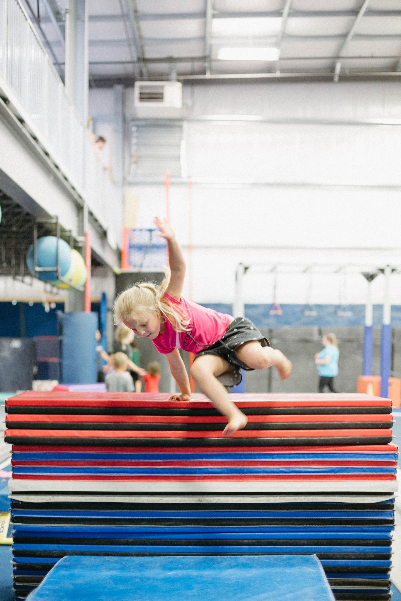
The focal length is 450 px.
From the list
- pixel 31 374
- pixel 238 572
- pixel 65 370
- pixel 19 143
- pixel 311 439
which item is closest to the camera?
pixel 238 572

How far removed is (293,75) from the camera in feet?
32.1

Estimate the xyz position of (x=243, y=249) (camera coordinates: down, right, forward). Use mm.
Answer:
(-1155, 970, 10109)

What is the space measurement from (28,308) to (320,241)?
7.17m

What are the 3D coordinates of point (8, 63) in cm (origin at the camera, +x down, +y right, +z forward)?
(-187, -151, 351)

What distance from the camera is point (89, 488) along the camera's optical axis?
5.84ft

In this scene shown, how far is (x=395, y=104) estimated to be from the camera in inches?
392

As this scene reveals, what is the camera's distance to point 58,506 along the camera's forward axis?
1792 mm

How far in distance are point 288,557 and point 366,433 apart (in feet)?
1.87

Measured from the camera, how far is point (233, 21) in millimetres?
8297

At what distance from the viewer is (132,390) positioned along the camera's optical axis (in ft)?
13.8

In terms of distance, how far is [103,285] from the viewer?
399 inches

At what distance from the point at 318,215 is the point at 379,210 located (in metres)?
1.39

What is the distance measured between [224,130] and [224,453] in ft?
30.8

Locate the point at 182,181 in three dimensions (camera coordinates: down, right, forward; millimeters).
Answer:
(-2690, -407, 10031)

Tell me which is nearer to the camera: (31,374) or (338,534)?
(338,534)

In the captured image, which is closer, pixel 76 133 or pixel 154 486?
pixel 154 486

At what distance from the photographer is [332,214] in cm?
1009

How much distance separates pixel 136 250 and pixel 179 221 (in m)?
1.30

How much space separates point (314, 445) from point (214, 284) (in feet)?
27.1

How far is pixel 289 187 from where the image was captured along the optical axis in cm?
1009

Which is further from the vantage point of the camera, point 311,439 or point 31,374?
point 31,374

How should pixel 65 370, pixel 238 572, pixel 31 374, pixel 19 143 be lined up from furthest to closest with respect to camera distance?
pixel 31 374
pixel 65 370
pixel 19 143
pixel 238 572
